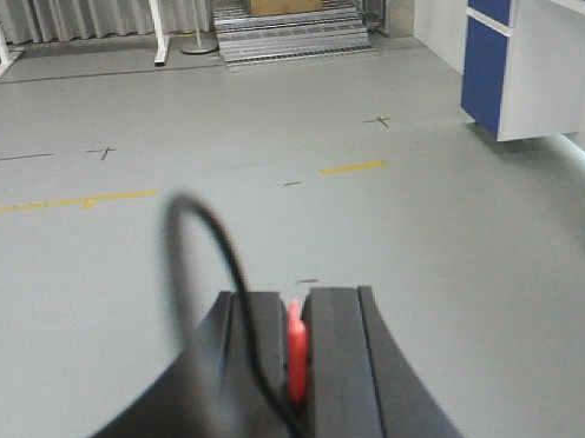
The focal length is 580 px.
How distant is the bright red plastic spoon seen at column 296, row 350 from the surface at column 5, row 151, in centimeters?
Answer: 287.3 centimeters
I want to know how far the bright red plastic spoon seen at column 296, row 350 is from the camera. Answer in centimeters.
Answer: 10.1 centimeters
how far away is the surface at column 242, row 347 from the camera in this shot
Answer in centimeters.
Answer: 9.8 centimeters
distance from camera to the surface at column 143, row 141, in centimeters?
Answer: 264.5 centimeters
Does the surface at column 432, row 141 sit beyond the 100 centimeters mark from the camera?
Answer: Yes
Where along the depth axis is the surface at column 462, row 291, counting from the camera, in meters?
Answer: 1.668 meters
